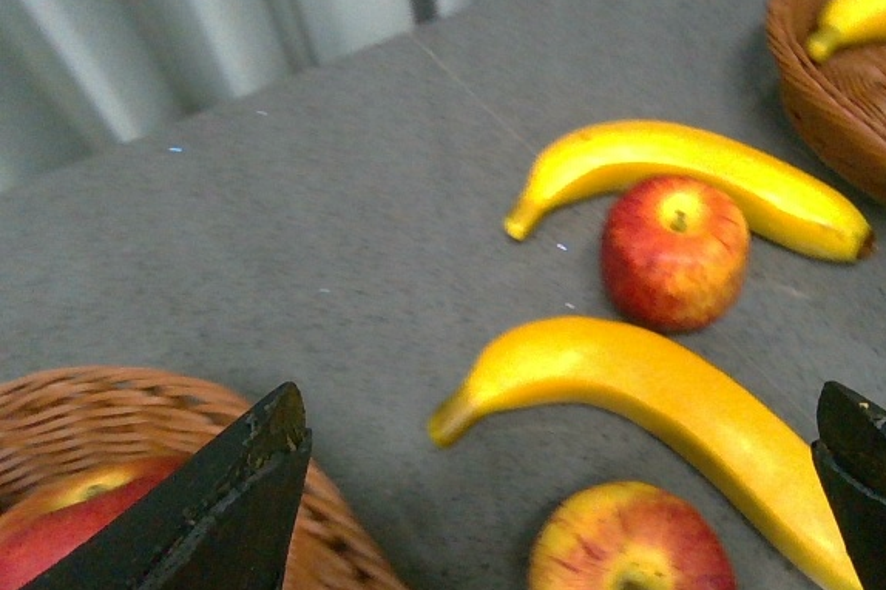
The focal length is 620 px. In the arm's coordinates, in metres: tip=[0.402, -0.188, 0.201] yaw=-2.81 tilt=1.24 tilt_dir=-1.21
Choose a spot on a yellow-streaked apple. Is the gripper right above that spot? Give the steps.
Yellow-streaked apple: at (625, 553)
Where the gripper would land: (546, 573)
Error right in the picture ≈ 0.026 m
Error up in the picture ≈ 0.005 m
Picture right, in the arm's axes = (cos(yaw), sin(yaw)) = (cos(-2.81), sin(-2.81)) = (-0.946, -0.326)
Picture up, in the arm's axes = (-sin(yaw), cos(yaw)) = (0.326, -0.946)
Move = error right × picture right + error up × picture up = 0.026 × (-0.946, -0.326) + 0.005 × (0.326, -0.946) = (-0.023, -0.013) m
Goal = tip + move = (0.402, -0.188) + (-0.023, -0.013) = (0.379, -0.201) m
Distance to move = √((-0.023)² + (-0.013)²) = 0.026 m
Lined up (within 0.02 m)? 0.026 ≥ 0.02, so no
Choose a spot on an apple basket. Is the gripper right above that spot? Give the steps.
Apple basket: at (73, 419)
Where the gripper would land: (546, 573)
Error right in the picture ≈ -0.178 m
Error up in the picture ≈ 0.053 m
Picture right, in the arm's axes = (cos(yaw), sin(yaw)) = (cos(-2.81), sin(-2.81)) = (-0.946, -0.326)
Picture up, in the arm's axes = (-sin(yaw), cos(yaw)) = (0.326, -0.946)
Move = error right × picture right + error up × picture up = -0.178 × (-0.946, -0.326) + 0.053 × (0.326, -0.946) = (0.186, 0.008) m
Goal = tip + move = (0.402, -0.188) + (0.186, 0.008) = (0.588, -0.180) m
Distance to move = √(0.186² + 0.008²) = 0.186 m
Lined up (within 0.02 m)? 0.186 ≥ 0.02, so no
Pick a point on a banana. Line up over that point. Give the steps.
Banana: at (608, 365)
Where the gripper would land: (546, 573)
Error right in the picture ≈ 0.031 m
Error up in the picture ≈ 0.087 m
Picture right, in the arm's axes = (cos(yaw), sin(yaw)) = (cos(-2.81), sin(-2.81)) = (-0.946, -0.326)
Picture up, in the arm's axes = (-sin(yaw), cos(yaw)) = (0.326, -0.946)
Move = error right × picture right + error up × picture up = 0.031 × (-0.946, -0.326) + 0.087 × (0.326, -0.946) = (-0.001, -0.092) m
Goal = tip + move = (0.402, -0.188) + (-0.001, -0.092) = (0.401, -0.280) m
Distance to move = √((-0.001)² + (-0.092)²) = 0.092 m
Already lined up (within 0.02 m)? 0.092 ≥ 0.02, so no
